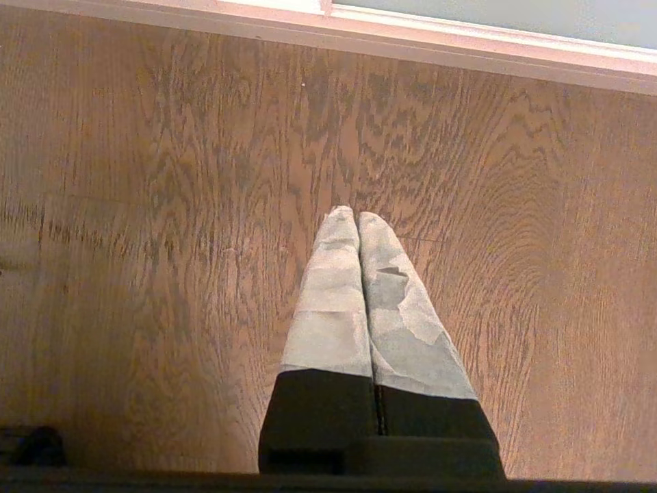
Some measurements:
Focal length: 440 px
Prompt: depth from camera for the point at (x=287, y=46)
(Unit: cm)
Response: 55.9 cm

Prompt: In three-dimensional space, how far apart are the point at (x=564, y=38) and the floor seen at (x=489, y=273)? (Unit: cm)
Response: 29.4 cm

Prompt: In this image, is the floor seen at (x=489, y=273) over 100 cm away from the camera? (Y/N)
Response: N

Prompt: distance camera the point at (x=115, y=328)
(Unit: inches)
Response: 22.8 in

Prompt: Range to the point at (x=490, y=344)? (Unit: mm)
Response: 619 mm

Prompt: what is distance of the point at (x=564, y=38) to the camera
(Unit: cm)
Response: 47.9 cm

